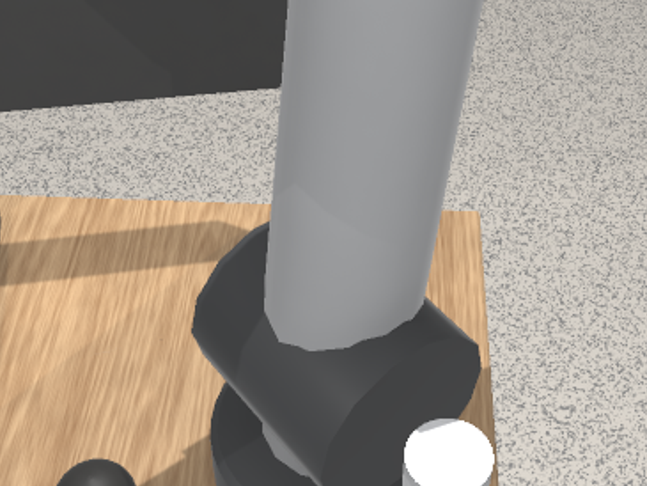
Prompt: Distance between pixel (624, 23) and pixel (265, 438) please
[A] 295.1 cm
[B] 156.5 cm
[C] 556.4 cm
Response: B

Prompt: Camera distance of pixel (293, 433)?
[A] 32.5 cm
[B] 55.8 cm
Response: B

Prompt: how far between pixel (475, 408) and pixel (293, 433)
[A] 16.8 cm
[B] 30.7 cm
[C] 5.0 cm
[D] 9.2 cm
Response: A

